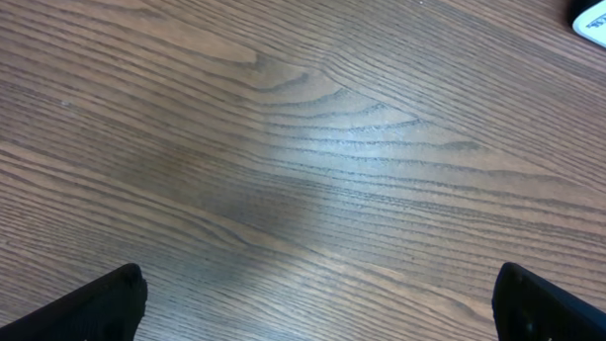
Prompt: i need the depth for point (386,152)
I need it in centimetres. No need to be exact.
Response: 25 centimeters.

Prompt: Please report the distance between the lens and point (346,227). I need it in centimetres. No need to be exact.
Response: 25 centimeters.

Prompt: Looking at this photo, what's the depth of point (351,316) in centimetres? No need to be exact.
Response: 25 centimeters.

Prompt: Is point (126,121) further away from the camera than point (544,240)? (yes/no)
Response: No.

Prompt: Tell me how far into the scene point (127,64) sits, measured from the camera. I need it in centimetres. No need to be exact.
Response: 23 centimeters.

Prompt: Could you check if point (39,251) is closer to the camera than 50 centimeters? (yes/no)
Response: Yes.

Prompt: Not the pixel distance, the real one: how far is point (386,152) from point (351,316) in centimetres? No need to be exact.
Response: 13 centimeters.

